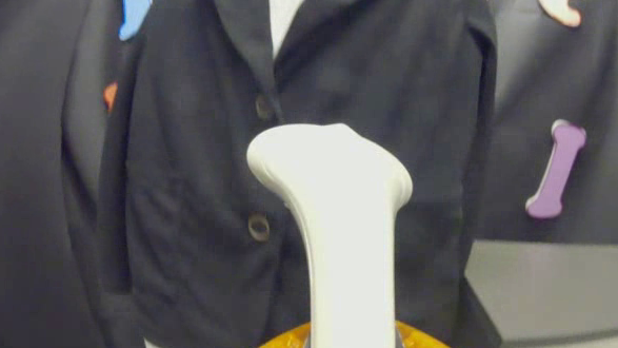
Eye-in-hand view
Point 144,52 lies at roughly 33.3 cm from the camera.
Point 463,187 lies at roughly 30.5 cm from the camera.
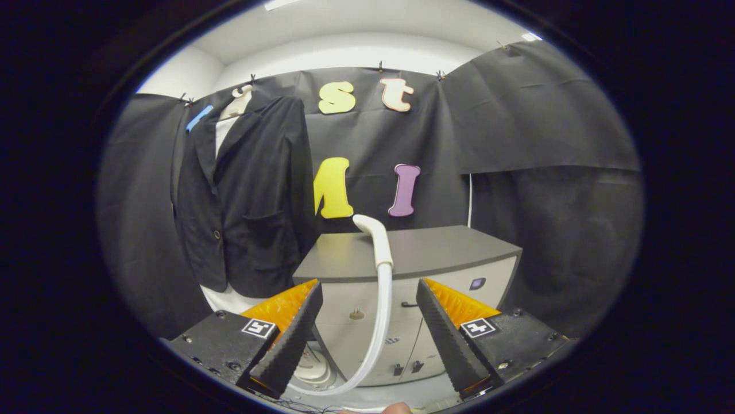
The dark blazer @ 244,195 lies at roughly 34.0 cm from the camera.
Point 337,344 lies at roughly 33.7 cm from the camera.
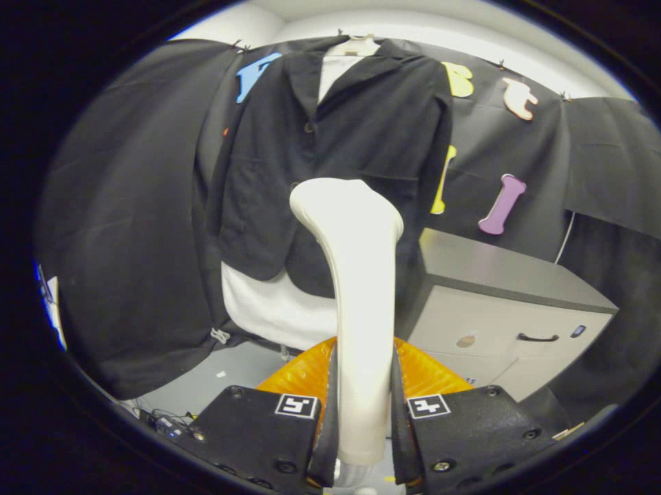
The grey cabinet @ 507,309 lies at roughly 25.6 cm from the camera.
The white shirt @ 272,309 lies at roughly 41.5 cm from the camera.
